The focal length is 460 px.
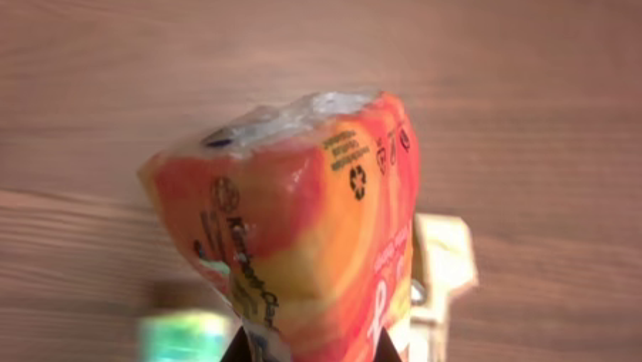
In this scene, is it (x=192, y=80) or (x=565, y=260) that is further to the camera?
(x=565, y=260)

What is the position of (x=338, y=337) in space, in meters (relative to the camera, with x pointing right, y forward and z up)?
(0.002, 0.065, -0.022)

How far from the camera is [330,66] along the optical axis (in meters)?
0.356

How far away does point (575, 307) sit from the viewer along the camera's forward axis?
15.74 inches

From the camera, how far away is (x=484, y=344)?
1.240 feet

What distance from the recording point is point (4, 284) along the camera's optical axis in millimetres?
294

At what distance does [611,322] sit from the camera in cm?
40.8

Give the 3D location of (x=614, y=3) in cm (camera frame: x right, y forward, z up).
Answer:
(25.6, 42.1, 15.5)

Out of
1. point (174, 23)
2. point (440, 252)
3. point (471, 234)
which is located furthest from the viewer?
point (471, 234)

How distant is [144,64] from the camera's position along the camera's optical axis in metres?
0.322

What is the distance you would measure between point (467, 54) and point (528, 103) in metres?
0.067

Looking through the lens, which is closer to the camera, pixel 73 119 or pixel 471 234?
pixel 73 119

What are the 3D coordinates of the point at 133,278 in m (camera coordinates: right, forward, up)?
(-0.131, 0.314, -0.068)

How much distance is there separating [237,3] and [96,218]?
185 millimetres

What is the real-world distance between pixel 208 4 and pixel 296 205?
0.317 metres

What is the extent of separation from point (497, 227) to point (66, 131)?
33.5cm

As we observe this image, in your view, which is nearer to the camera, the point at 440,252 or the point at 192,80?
the point at 192,80

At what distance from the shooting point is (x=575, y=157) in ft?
1.329

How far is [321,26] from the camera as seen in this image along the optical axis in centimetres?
35.5

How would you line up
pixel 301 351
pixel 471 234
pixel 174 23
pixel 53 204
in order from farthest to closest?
pixel 471 234 → pixel 174 23 → pixel 53 204 → pixel 301 351

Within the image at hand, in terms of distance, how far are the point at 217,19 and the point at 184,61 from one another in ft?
0.131

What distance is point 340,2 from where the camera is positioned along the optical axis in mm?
360

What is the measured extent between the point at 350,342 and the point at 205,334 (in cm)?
27.8
